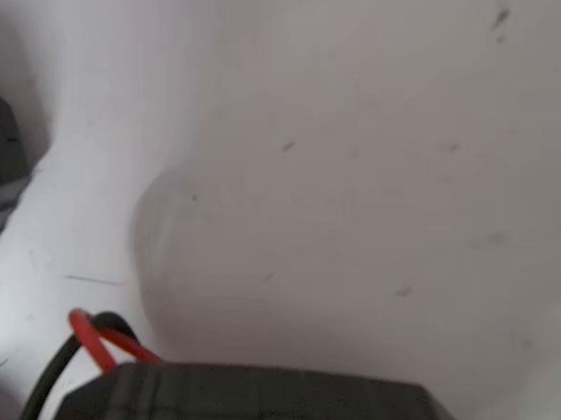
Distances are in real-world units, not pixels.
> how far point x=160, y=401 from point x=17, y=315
7.3 centimeters
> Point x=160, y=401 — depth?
7.0 centimeters
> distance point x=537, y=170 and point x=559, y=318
2.6 centimeters
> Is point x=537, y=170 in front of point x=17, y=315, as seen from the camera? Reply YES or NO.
YES
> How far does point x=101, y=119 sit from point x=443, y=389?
8.7 centimeters
